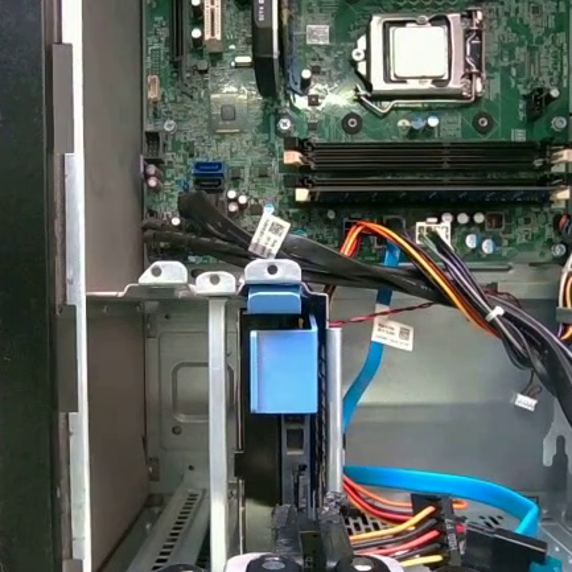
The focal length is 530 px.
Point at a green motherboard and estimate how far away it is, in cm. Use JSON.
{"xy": [206, 111], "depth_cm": 29.9}
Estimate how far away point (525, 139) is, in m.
0.297
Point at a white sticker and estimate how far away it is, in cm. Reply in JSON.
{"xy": [391, 333], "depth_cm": 26.3}
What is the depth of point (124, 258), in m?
0.263
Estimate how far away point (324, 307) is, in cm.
17.4
